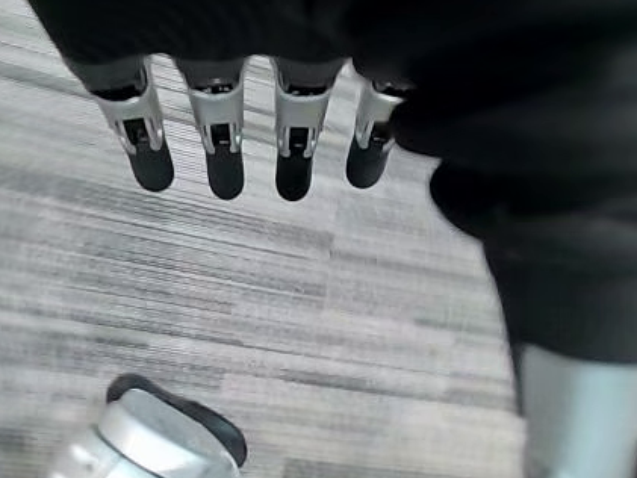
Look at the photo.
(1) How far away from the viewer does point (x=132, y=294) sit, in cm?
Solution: 54.5 cm
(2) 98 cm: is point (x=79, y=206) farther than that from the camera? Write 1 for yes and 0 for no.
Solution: 0
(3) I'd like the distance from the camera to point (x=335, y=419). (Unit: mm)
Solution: 592 mm
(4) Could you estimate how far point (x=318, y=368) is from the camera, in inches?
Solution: 23.3 in
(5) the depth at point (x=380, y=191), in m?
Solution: 0.630 m
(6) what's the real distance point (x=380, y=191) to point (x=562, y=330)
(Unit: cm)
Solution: 56.6 cm
